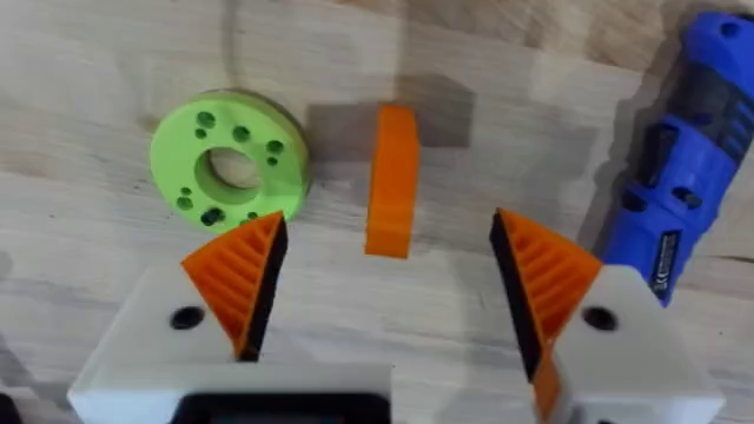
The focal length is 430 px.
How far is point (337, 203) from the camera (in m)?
0.279
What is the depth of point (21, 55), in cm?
23.1
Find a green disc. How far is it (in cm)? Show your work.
Location: (229, 119)
Opposite edges: (153, 175), (305, 144)
Apparent size = √((305 - 153)² + (175 - 144)²) = 155 px
Real size ≈ 8.9 cm
Distance from the camera = focal length · real size / apparent size = 430 · 8.9 / 155 = 24.7 cm
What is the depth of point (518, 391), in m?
0.382
